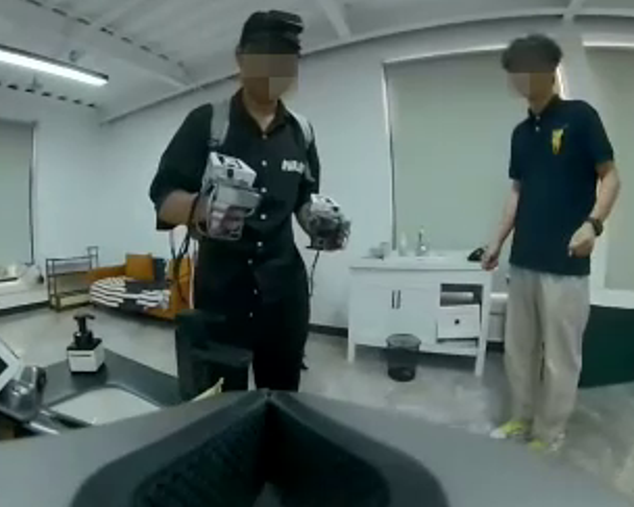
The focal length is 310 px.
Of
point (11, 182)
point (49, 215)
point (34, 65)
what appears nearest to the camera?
point (34, 65)

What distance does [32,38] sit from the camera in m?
1.84

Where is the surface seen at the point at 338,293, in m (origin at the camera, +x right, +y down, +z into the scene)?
(0.221, 0.395, 3.129)

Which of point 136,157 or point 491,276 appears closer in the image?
point 491,276

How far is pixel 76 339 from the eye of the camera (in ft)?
2.00

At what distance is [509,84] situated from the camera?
7.922 ft

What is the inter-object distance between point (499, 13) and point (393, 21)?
919 mm

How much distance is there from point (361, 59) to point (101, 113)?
4025 mm

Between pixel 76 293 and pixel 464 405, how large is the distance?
445.6 cm

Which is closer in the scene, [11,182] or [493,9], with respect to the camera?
[493,9]

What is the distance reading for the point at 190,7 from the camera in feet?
6.86

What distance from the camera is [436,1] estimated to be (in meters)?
2.21

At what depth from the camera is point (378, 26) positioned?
2403 mm

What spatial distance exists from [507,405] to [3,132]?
5.91m

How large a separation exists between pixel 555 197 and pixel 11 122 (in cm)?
542.5

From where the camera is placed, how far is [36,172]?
3157mm

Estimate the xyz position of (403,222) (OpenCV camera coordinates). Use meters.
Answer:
(0.812, -0.286, 2.912)

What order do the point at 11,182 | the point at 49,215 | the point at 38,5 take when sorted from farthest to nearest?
the point at 49,215, the point at 11,182, the point at 38,5

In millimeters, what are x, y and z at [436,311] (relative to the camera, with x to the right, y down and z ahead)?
(877, 427, 2253)

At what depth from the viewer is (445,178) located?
8.977ft

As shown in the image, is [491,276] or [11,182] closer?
[491,276]

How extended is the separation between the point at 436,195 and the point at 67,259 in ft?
15.50

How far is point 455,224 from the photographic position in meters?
2.75
